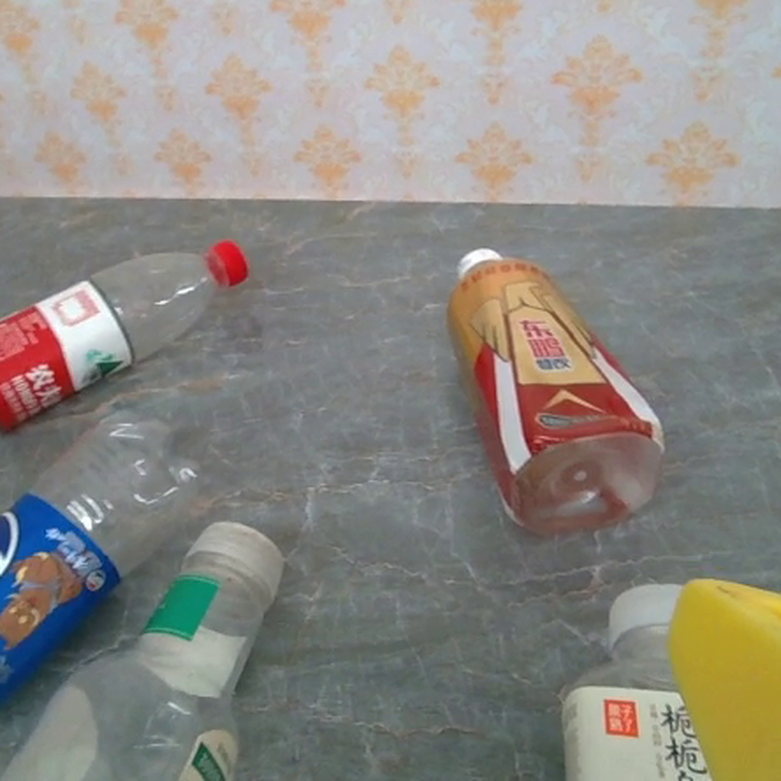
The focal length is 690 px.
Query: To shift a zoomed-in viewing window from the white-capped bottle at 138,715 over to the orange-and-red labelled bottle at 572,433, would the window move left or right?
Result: Right.
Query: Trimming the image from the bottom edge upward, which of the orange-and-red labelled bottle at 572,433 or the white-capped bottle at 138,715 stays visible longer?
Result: The orange-and-red labelled bottle.
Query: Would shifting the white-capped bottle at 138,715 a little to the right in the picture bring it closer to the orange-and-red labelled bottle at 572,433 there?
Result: Yes.
